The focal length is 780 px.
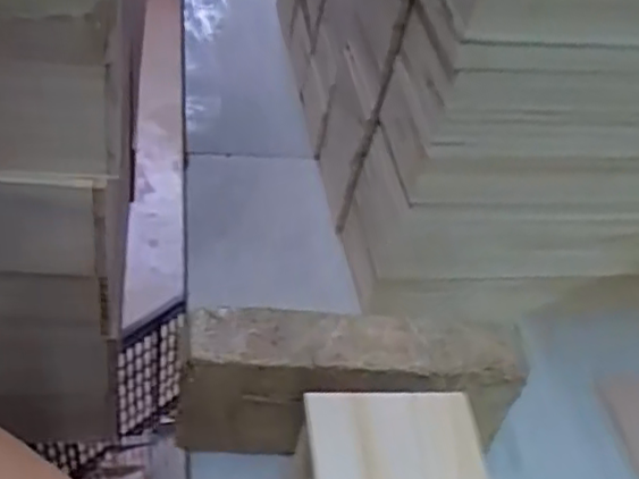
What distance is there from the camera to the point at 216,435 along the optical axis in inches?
19.36

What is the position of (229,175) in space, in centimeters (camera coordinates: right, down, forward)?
(-8.1, -5.8, 70.3)

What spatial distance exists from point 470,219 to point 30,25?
29.4 cm

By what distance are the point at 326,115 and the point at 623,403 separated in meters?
0.339

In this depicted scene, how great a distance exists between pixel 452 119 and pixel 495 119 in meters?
0.024

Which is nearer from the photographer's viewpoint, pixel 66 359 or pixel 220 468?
pixel 220 468

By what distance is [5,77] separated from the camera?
434 mm

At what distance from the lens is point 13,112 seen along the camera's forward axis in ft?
1.495

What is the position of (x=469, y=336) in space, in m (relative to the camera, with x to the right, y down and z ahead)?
(0.093, 0.061, 0.492)

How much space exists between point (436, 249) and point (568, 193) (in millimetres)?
91

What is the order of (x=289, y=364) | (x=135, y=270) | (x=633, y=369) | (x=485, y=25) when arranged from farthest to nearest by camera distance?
(x=135, y=270) → (x=633, y=369) → (x=289, y=364) → (x=485, y=25)

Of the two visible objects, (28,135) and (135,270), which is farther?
(135,270)

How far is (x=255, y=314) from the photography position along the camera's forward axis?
0.467 m

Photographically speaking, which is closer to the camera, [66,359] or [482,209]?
[482,209]

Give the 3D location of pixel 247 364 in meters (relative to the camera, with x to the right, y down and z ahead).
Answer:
(-0.042, 0.073, 0.447)

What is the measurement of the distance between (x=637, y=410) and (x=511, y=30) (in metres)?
0.317

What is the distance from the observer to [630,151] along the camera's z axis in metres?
0.498

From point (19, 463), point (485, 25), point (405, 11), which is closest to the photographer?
point (19, 463)

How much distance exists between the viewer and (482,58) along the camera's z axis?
0.421 meters

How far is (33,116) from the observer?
46.0cm

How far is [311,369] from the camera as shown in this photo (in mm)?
451

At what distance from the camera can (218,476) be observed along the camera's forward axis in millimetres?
517

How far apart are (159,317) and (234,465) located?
1.986 ft
